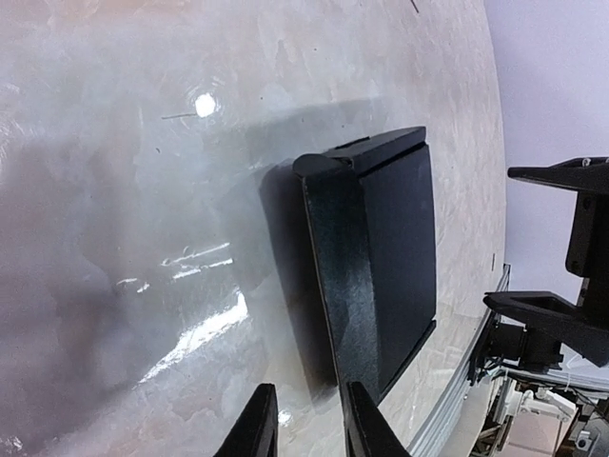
Taking depth into account, the spot at pixel (240, 218) and the spot at pixel (450, 172) are 9 inches apart.
Along the camera's viewing axis, the box at (381, 257) is 6 inches out.
From where the picture was taken, the spot at pixel (65, 56) is about 3 inches away.
Between the spot at pixel (240, 218) and the spot at pixel (326, 127), the lens is nearest to the spot at pixel (240, 218).
Relative to the camera, the spot at pixel (191, 122) sits at a depth of 4 inches.
The spot at pixel (38, 149) appears at a camera distance of 3 inches.
